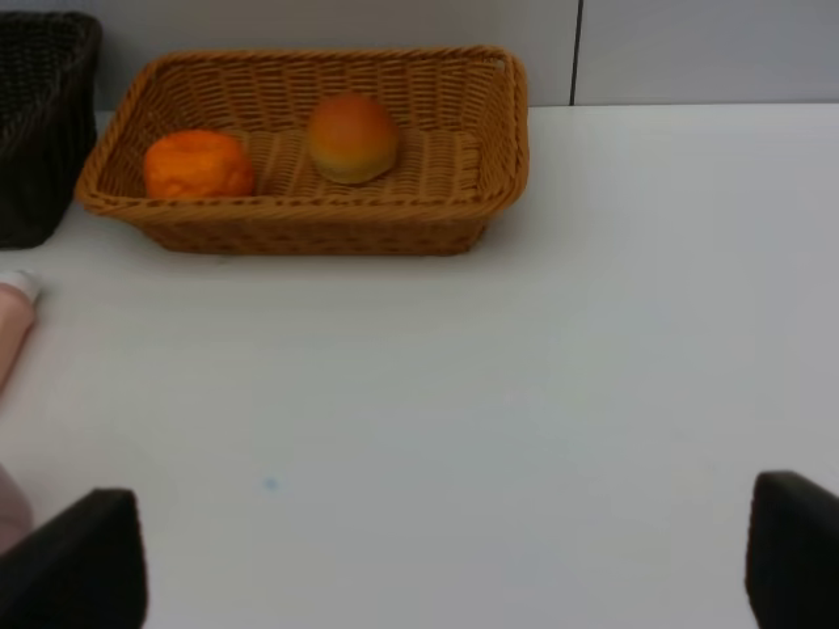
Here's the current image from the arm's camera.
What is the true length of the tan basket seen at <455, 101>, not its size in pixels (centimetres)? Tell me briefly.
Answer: Probably 28.9 cm.
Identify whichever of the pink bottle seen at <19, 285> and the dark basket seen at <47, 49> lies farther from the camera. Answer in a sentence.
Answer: That would be the dark basket.
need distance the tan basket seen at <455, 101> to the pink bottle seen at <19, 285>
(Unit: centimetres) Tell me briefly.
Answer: 33.9 cm
